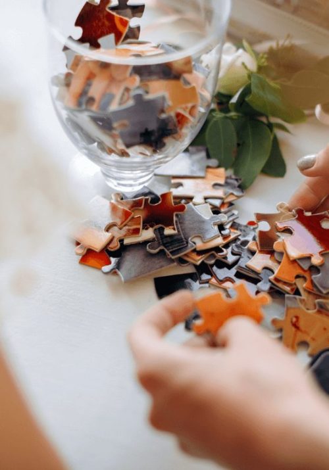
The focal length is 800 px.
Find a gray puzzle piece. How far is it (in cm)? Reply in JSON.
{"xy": [137, 263], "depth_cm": 45.9}
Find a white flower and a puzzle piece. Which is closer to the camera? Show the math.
White flower: pixel (234, 70), depth ~ 53.7 cm
Puzzle piece: pixel (229, 309), depth ~ 39.7 cm
Compare the depths: 39.7 < 53.7
Closer: puzzle piece
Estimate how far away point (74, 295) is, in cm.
45.5
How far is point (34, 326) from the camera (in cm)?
44.1
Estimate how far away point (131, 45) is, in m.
0.48
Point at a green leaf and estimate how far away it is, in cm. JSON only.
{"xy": [252, 151], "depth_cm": 51.9}
